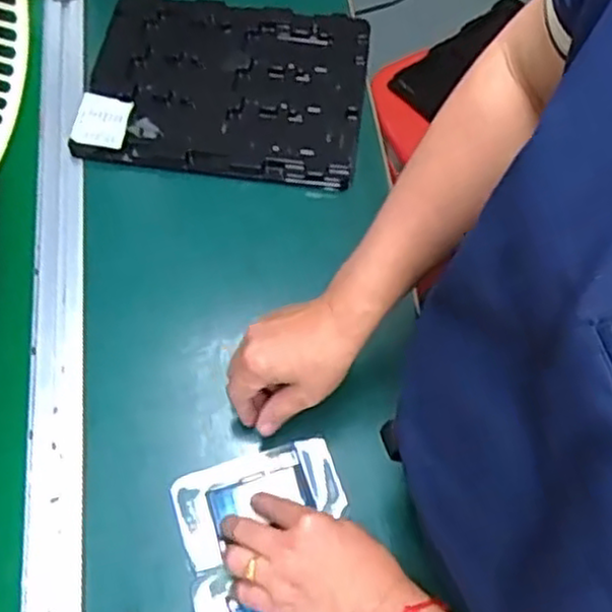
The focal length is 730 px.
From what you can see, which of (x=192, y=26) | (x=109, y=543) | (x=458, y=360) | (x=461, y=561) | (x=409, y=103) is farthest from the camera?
(x=409, y=103)

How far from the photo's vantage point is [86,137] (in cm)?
70.6

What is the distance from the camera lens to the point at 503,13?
1.16 meters

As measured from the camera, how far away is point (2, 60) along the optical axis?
0.43 m

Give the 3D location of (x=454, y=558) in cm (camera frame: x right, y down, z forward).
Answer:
(8.2, 13.9, 40.6)

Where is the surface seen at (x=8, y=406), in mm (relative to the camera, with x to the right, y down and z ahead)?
(-236, 80, 578)

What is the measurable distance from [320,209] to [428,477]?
345 millimetres

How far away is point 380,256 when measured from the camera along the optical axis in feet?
1.65

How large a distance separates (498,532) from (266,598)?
209 millimetres

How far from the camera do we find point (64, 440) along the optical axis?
1.964ft

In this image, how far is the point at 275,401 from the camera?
555 millimetres

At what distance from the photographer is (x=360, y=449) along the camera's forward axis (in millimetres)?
572

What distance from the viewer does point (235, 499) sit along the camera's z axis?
570mm

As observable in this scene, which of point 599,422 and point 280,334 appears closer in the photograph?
point 599,422

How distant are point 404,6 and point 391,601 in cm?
97.9

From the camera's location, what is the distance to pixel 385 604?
0.46 m

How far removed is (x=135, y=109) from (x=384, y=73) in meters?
0.50

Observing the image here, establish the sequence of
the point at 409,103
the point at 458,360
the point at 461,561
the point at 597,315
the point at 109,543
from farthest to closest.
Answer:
the point at 409,103 > the point at 109,543 > the point at 461,561 > the point at 458,360 > the point at 597,315

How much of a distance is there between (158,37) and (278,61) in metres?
0.13

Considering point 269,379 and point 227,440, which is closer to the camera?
point 269,379

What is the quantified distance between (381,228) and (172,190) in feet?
0.94

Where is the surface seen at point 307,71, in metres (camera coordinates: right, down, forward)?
(0.001, -0.244, 0.758)

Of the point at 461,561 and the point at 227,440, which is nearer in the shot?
the point at 461,561
